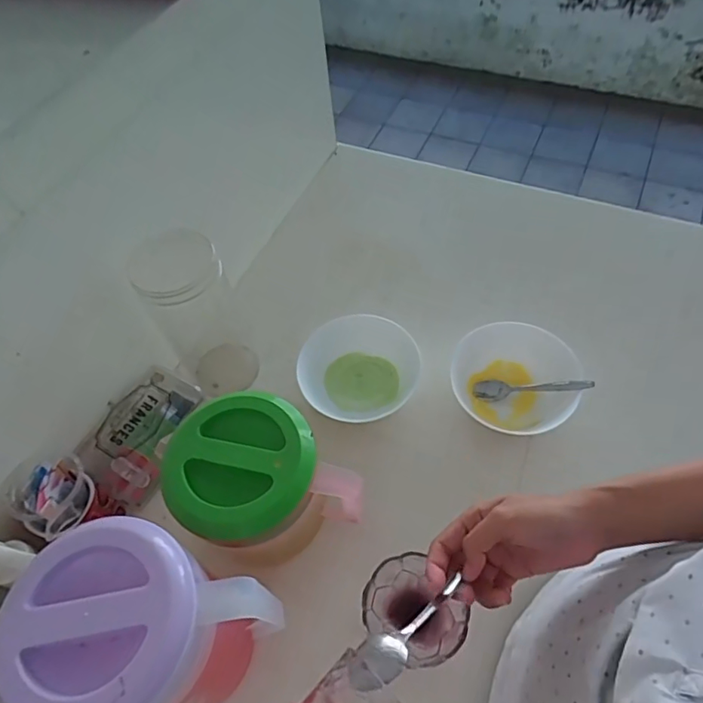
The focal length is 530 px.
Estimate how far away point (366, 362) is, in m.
0.61
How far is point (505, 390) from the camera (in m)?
0.61
